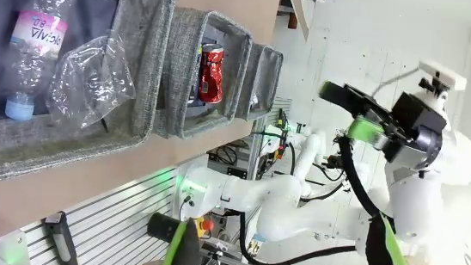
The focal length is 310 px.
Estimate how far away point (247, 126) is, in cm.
114.7
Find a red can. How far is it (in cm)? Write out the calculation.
Pixel: (211, 93)
Opposite edges: (211, 102), (212, 44)
Size in pixels = √((212 - 211)² + (102 - 44)²) = 58 px
Actual size ≈ 12.9 cm
Depth = focal length × actual size / size in pixels = 310 × 12.9 / 58 = 68.9 cm
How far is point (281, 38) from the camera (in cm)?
353.9
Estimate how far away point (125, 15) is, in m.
0.380
